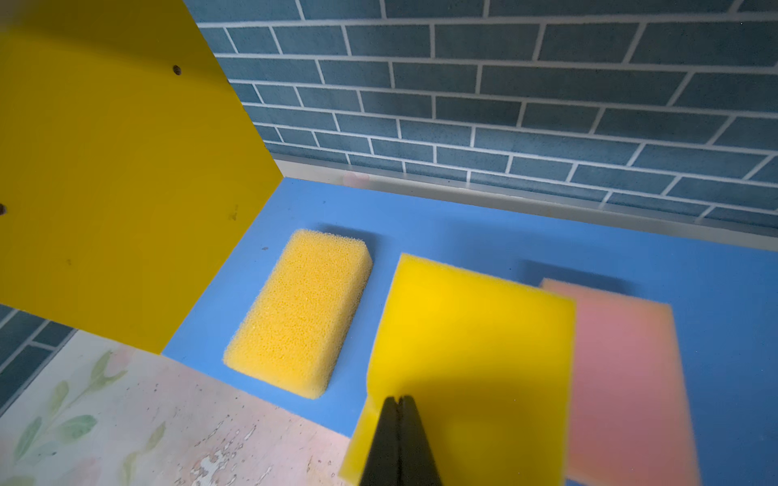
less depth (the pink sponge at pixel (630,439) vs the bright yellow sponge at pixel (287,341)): the pink sponge
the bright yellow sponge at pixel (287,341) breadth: 0.073 m
